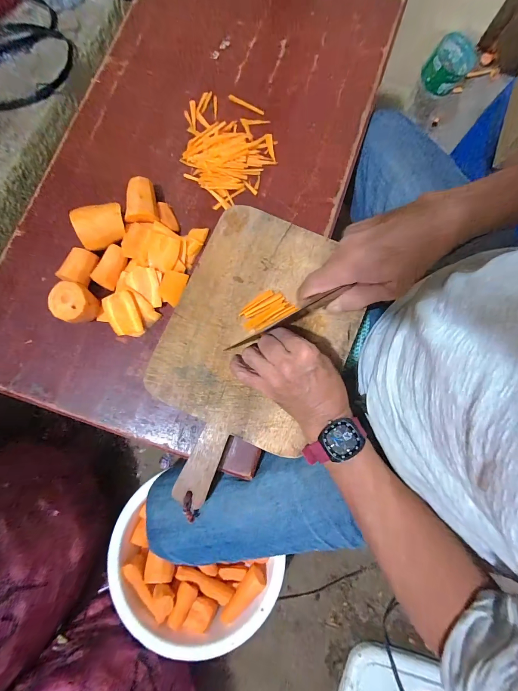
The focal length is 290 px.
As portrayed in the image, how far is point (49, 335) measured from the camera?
40.3cm

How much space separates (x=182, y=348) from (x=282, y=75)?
1.594 ft

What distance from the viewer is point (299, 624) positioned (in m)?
0.717

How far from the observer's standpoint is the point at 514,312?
0.190m

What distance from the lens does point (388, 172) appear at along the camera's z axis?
0.455 metres

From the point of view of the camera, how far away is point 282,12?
0.498 metres

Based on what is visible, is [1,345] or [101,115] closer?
[1,345]

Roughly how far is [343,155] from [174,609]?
0.902 m

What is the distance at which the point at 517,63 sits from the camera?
656 mm

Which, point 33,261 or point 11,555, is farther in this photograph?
point 11,555

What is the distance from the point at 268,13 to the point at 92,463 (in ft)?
3.123

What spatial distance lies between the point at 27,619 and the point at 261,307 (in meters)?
0.640

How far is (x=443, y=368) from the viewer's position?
0.226m

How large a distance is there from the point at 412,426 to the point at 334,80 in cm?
55.9

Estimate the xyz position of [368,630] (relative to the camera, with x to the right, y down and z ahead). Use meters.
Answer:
(0.270, 0.700, 0.708)

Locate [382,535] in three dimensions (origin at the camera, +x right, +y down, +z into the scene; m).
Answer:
(0.115, 0.178, 0.270)

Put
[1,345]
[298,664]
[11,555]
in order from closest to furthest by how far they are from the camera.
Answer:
1. [1,345]
2. [11,555]
3. [298,664]

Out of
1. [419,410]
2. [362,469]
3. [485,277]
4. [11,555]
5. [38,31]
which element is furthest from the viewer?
[38,31]

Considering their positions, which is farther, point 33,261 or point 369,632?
point 369,632

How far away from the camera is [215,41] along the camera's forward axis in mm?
485

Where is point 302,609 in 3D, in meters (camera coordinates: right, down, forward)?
(0.108, 0.658, 0.719)

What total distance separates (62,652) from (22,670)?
5.7cm

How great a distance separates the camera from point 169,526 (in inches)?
14.68
